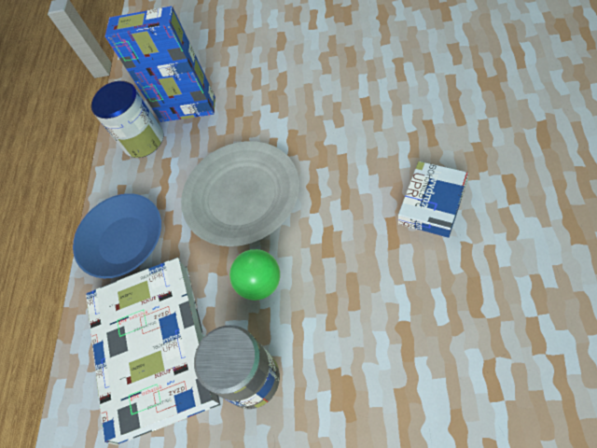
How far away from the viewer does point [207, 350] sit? about 56.2 centimeters
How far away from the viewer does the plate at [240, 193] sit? about 78.2 centimeters
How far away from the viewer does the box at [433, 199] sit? about 69.1 centimeters
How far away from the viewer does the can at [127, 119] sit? about 77.7 centimeters
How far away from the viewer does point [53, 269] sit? about 161.1 centimeters
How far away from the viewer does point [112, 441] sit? about 62.8 centimeters
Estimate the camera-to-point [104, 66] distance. about 195.1 centimeters
